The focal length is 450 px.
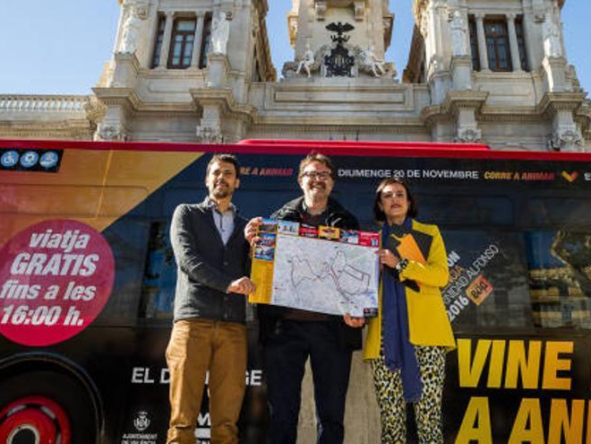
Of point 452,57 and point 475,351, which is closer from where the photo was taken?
point 475,351

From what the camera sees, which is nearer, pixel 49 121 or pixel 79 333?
pixel 79 333

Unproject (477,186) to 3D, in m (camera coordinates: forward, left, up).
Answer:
(4.38, -1.85, 0.36)

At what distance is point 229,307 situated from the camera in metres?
3.18

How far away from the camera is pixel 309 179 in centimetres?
336

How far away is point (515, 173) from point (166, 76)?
1772cm

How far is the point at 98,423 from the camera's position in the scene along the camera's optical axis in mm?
3946

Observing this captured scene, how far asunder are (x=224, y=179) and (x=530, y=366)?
303cm

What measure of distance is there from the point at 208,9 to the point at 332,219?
2077 cm

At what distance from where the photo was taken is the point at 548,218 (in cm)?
420

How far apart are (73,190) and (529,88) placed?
18.5 m

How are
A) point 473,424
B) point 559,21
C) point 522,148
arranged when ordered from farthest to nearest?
1. point 559,21
2. point 522,148
3. point 473,424

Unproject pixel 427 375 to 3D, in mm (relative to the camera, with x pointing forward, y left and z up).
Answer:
(3091, -936, -1084)

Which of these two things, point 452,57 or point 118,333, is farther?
point 452,57

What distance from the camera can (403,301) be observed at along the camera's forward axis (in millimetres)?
3222

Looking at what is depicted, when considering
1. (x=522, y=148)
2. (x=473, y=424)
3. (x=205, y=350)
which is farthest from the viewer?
(x=522, y=148)

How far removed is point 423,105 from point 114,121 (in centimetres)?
1210

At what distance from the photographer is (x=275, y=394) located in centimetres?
303

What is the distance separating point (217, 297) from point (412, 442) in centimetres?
206

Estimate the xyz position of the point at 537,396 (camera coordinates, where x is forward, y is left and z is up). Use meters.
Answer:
(3.66, -2.07, -1.50)

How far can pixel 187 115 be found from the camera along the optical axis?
1788 cm

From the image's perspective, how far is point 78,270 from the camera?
4290mm

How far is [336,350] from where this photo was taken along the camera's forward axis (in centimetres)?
313
